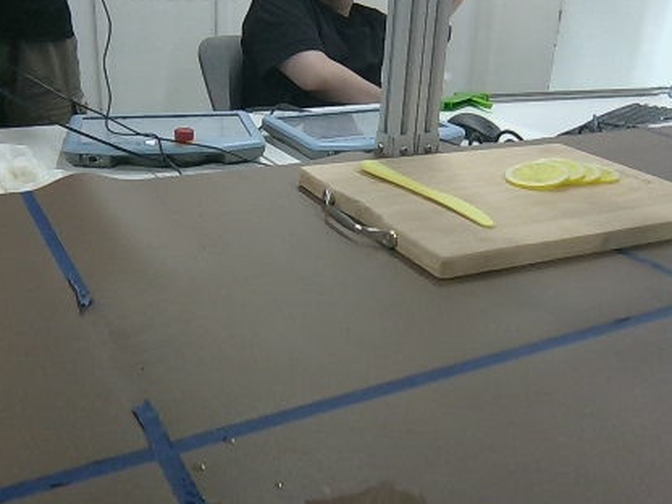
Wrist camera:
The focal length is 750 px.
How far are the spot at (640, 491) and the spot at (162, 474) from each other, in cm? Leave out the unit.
21.0
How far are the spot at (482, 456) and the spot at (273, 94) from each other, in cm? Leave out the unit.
152.6
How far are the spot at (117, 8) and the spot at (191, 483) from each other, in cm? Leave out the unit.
240.4
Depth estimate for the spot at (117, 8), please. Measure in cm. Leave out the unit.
245.4
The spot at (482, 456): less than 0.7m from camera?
Yes
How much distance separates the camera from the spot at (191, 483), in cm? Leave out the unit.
32.3
